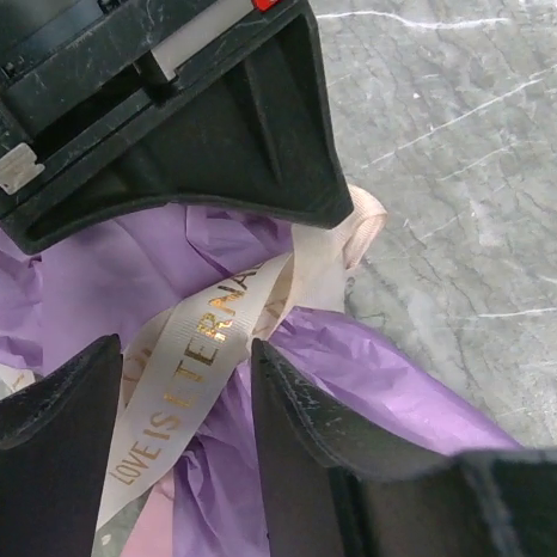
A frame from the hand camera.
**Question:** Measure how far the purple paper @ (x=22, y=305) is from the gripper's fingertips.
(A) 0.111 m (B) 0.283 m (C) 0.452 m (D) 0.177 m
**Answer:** (A) 0.111 m

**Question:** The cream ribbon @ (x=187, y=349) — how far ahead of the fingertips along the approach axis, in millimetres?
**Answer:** 6 mm.

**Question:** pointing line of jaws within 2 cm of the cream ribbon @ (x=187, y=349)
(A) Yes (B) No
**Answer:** (A) Yes

